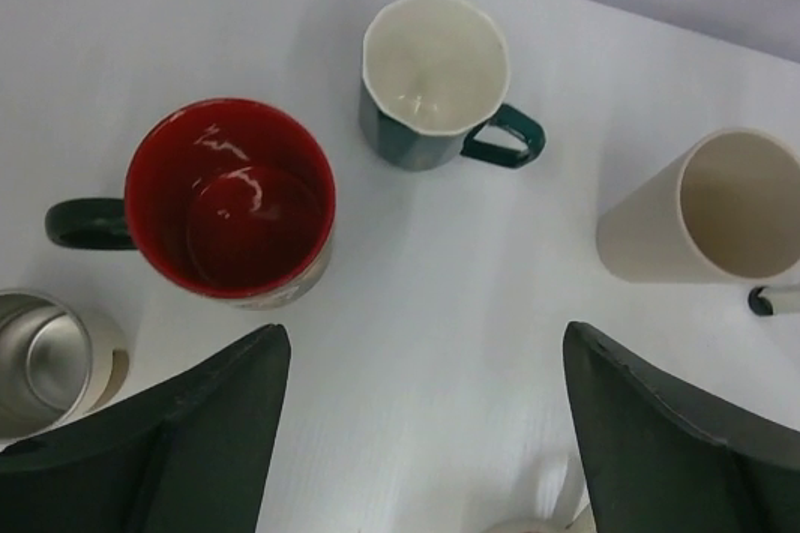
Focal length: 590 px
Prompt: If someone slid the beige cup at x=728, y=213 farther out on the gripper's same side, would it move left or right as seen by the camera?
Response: right

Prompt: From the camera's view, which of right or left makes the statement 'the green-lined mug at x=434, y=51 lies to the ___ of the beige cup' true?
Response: left

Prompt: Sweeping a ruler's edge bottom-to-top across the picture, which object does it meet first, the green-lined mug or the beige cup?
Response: the beige cup

